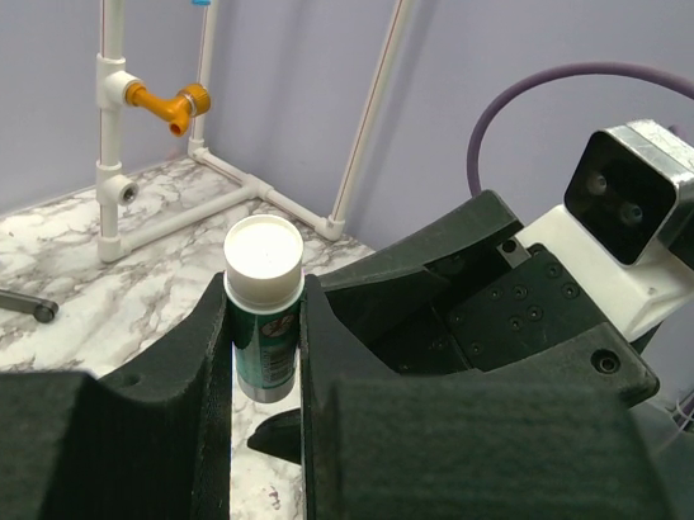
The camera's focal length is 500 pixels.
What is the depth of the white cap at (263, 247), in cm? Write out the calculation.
Physical size ≈ 2.1 cm
Endpoints: (263, 214), (263, 307)
Apparent size = 307 − 214 = 93 px
Distance = focal length × physical size ÷ apparent size = 500 × 2.1 ÷ 93 = 11.3 cm
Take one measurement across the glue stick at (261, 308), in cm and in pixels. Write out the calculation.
Physical size ≈ 1.6 cm
Endpoints: (230, 309), (298, 307)
Apparent size = √((298 − 230)² + (309 − 307)²) = 68 px
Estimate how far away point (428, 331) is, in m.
0.211
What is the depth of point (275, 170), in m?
1.116
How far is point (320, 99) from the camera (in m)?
0.982
